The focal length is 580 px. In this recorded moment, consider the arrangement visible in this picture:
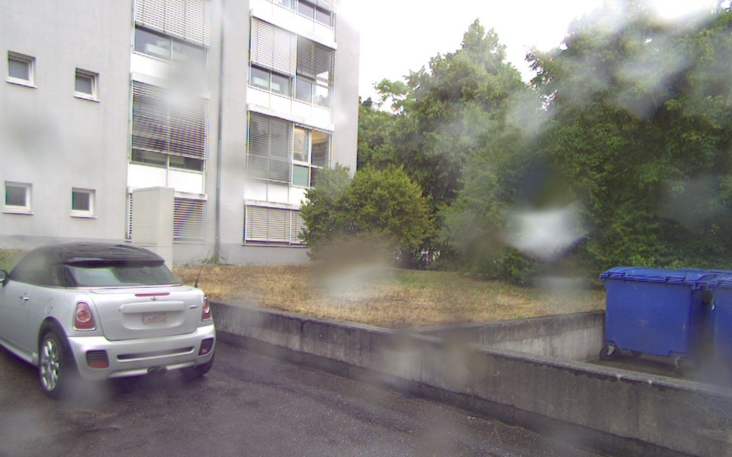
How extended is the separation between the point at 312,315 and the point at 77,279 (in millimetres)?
2469

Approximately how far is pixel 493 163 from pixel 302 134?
9.76 metres

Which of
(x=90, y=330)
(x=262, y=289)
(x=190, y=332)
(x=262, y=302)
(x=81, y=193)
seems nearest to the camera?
(x=90, y=330)

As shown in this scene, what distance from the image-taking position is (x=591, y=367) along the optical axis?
25.9 feet

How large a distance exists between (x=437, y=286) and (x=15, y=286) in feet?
26.4

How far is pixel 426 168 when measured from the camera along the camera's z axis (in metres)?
30.4

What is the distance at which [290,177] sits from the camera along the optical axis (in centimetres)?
2146

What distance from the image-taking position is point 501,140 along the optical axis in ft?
47.1

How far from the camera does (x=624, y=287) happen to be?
335 inches

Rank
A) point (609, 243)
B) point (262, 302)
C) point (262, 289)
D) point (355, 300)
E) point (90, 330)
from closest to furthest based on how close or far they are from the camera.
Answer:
point (90, 330) < point (262, 302) < point (355, 300) < point (262, 289) < point (609, 243)

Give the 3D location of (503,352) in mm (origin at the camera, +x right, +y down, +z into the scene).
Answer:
(1616, 1412, 7053)

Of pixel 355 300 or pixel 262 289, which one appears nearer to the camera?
pixel 355 300

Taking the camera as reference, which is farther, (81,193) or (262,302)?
(81,193)

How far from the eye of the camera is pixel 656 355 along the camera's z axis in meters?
8.90

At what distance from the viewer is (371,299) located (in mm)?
8643

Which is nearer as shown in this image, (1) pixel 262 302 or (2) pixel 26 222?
(1) pixel 262 302

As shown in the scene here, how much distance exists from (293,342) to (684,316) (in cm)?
533

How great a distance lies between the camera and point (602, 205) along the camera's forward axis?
44.6ft

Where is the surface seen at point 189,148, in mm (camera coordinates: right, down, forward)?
(-5497, -2405, 17640)

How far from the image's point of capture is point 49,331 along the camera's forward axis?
4827mm

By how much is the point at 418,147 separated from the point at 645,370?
24.2m

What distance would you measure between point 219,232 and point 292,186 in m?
3.89

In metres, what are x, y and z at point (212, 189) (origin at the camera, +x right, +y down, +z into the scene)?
(-4.99, -1.23, 18.42)
